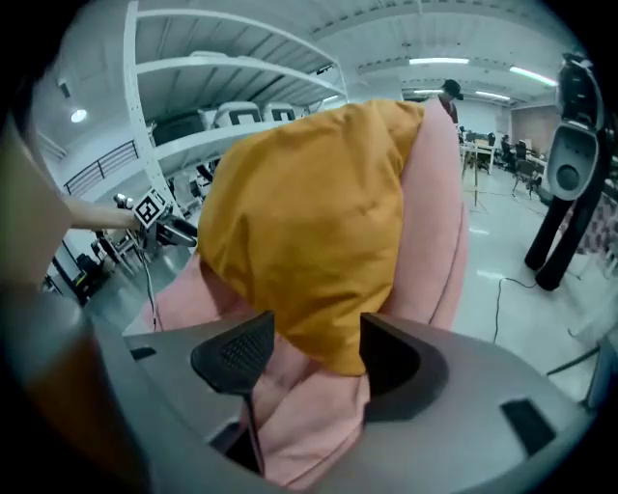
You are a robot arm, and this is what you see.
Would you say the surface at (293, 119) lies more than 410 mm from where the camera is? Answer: Yes.
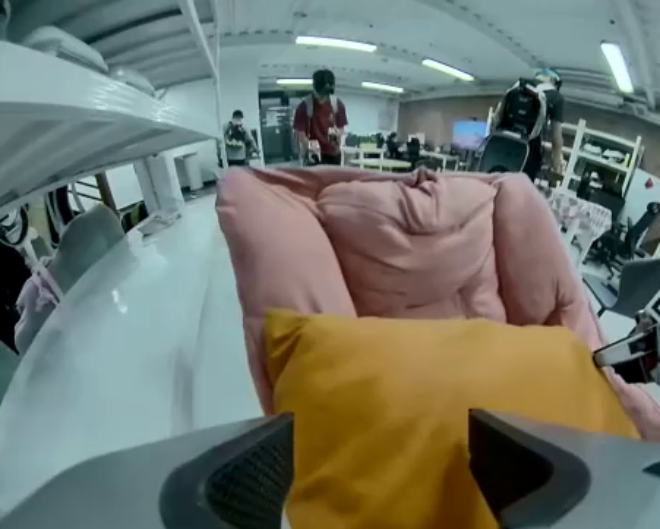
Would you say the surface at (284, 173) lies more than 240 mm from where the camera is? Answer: Yes.
